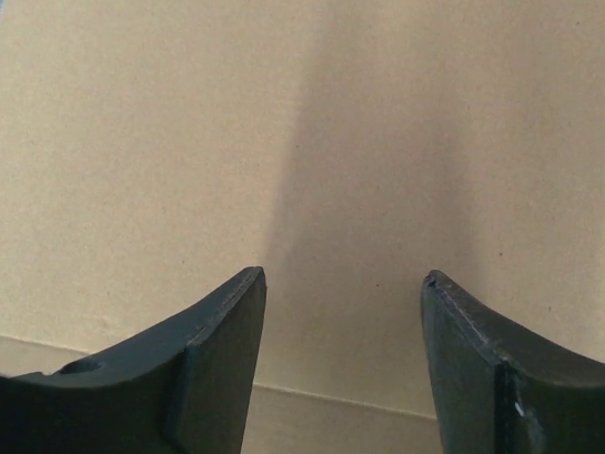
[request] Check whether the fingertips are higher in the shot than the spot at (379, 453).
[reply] Yes.
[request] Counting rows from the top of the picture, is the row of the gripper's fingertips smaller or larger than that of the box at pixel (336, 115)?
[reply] Larger.
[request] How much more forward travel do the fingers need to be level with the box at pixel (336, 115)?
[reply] 6.1 centimetres.
